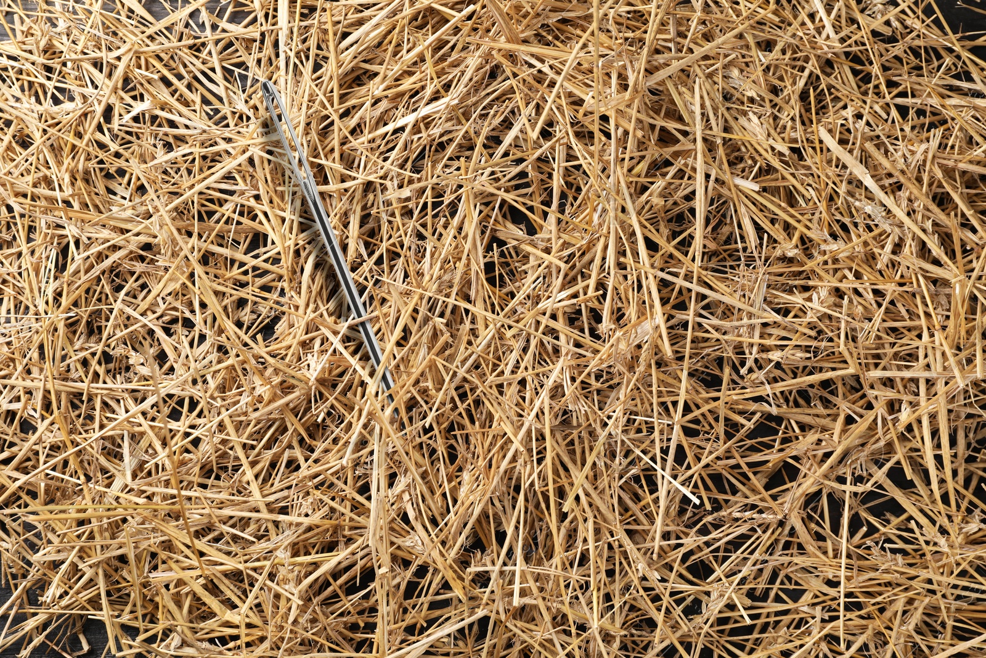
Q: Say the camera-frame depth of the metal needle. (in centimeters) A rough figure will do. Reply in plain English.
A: About 28 cm.
